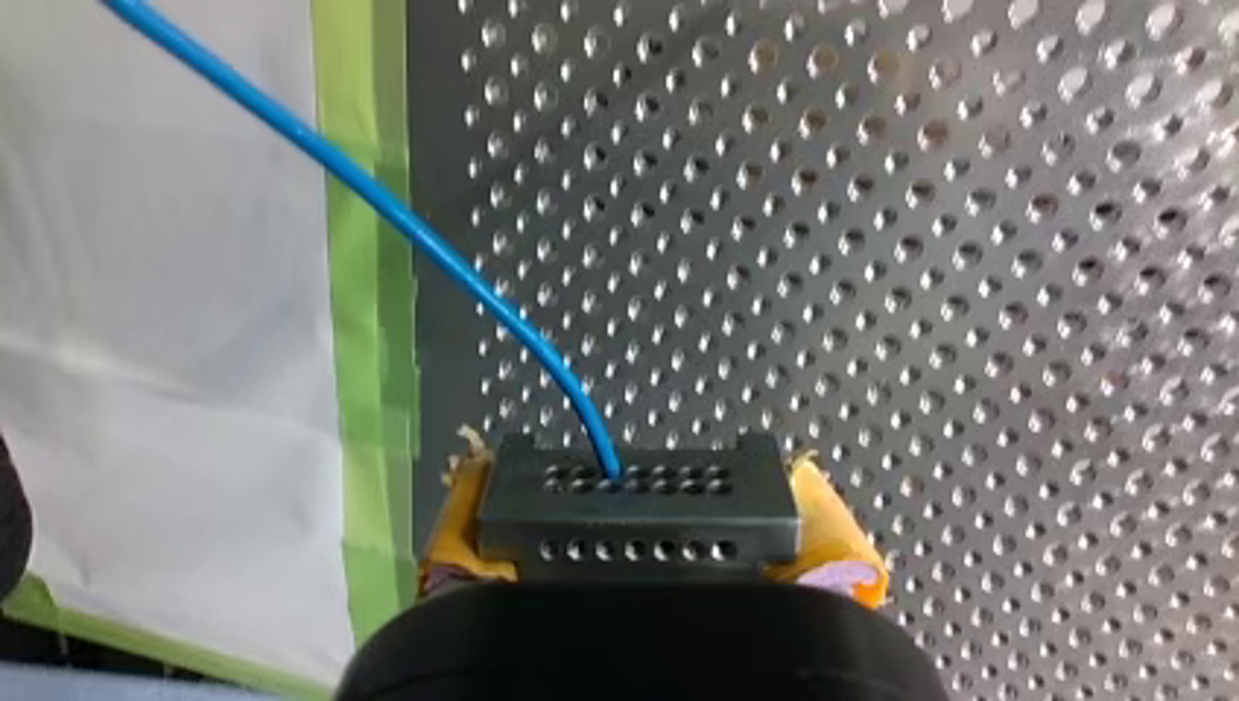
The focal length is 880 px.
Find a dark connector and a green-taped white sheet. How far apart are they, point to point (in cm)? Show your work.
Dark connector: at (638, 495), depth: about 11.6 cm
Green-taped white sheet: at (162, 363), depth: about 46.7 cm
Difference in the image plane: about 24.7 cm
Depth difference = 46.7 - 11.6 = 35.1 cm
Total distance = sqrt(difference in the image plane^2 + depth difference^2) = sqrt(24.7^2 + 35.1^2) = 42.9 cm
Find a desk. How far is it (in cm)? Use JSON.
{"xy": [907, 264], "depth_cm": 32.3}
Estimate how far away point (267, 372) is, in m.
0.442
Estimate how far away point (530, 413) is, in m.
0.403
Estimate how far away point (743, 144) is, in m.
0.319
